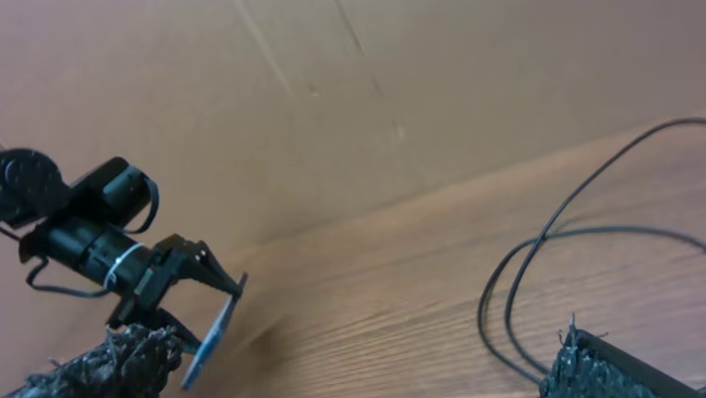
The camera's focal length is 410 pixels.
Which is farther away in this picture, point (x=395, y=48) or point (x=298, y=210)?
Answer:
Looks like point (x=298, y=210).
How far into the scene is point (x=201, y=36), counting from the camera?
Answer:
It's 0.638 meters away.
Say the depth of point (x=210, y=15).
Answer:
I'd estimate 0.616 meters.
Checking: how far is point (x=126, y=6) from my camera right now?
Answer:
Looks like 0.639 meters.
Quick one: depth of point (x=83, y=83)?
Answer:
The depth is 0.741 meters.
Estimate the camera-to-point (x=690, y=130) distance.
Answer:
Maybe 0.492 meters.
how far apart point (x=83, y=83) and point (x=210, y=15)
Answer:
It's about 0.307 meters.
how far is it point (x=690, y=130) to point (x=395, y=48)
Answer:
Estimated: 0.395 meters.
